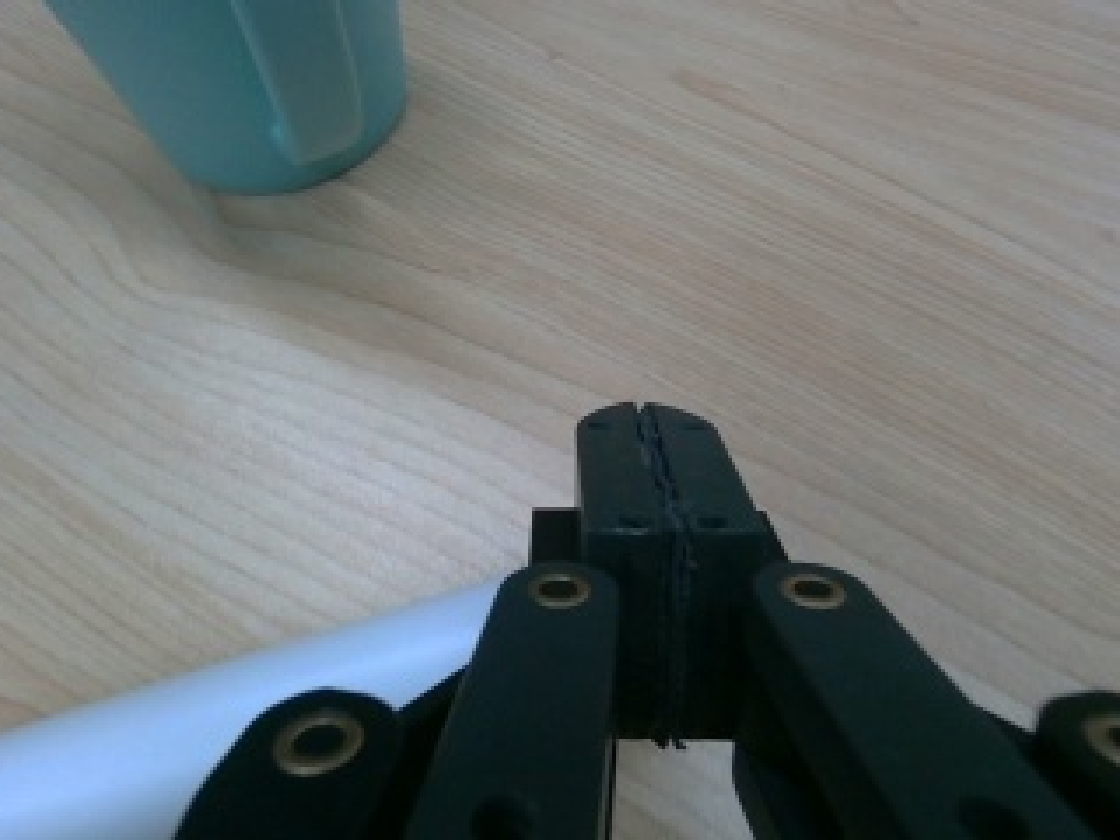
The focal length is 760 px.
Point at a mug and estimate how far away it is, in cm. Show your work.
Location: (236, 124)
Edge pixels: (120, 96), (404, 96)
Apparent span = 404 - 120 = 284 px
Real span ≈ 6.5 cm
Distance = focal length · real span / apparent span = 760 · 6.5 / 284 = 17.4 cm
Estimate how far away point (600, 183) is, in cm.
19.4
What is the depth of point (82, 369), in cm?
17.2
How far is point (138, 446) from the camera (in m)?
0.162
